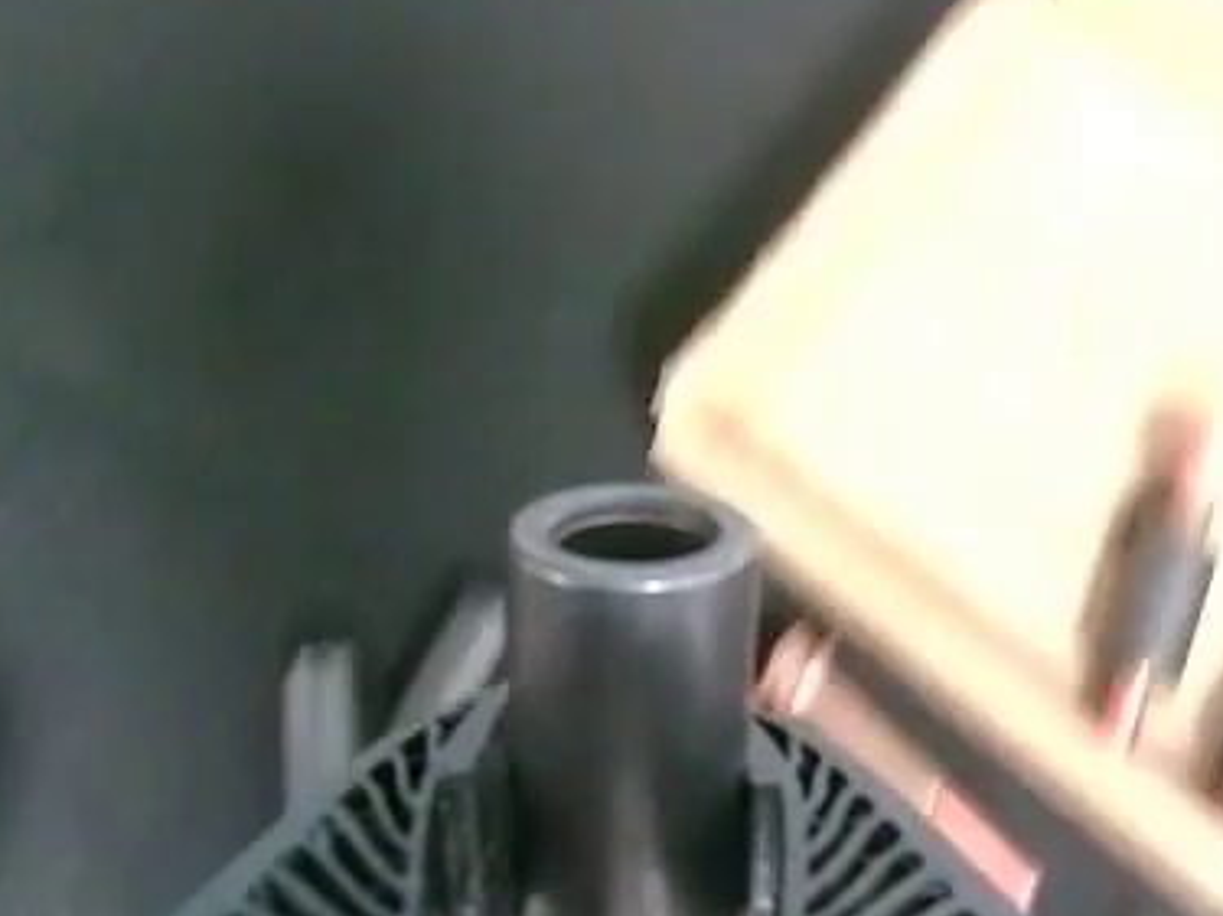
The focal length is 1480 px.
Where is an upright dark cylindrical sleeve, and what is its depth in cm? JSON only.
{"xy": [627, 607], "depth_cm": 11.4}
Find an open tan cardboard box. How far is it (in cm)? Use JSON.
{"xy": [1090, 203], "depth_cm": 34.8}
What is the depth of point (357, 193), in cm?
37.7
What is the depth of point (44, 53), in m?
0.396
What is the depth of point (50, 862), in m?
0.346
